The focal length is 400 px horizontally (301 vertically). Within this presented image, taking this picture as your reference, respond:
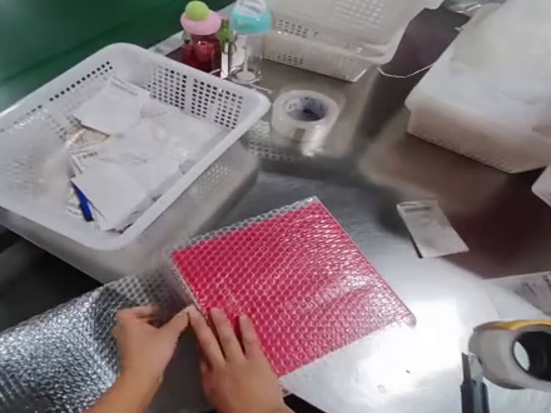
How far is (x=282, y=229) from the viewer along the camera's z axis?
1.759 ft

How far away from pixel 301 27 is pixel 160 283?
0.64 metres

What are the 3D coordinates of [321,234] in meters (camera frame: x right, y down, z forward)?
(0.062, 0.049, 0.536)

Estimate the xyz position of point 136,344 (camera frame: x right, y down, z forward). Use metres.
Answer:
(-0.143, 0.189, 0.416)

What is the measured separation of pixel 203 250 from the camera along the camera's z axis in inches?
20.24

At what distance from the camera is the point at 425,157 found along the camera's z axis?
78.4 centimetres

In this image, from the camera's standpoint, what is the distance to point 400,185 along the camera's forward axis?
0.86 meters

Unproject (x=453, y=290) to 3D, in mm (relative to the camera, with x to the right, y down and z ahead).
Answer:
(275, 171, 616)

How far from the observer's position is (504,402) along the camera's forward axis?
0.54 metres

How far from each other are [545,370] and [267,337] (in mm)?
418

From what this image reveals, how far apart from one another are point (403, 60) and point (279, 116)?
386mm

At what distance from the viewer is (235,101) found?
66.4 cm

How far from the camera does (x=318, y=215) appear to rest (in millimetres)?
553

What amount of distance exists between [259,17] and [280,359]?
0.67 m

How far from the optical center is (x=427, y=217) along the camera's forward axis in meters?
0.67

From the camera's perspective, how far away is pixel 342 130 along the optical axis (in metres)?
1.02
